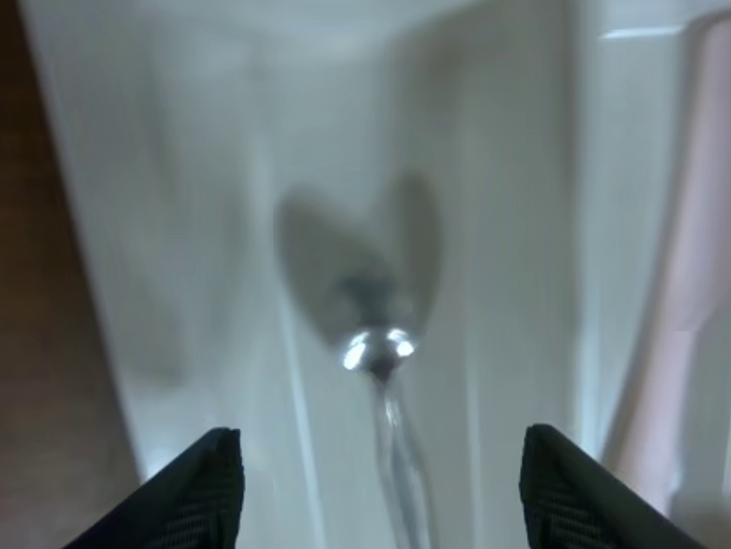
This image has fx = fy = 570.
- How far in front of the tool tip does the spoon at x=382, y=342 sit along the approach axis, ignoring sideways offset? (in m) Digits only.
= 0.064
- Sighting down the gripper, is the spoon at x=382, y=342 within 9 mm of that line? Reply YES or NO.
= NO
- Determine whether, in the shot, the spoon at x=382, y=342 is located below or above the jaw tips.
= above
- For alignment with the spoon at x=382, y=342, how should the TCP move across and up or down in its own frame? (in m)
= left 0.001, then down 0.022
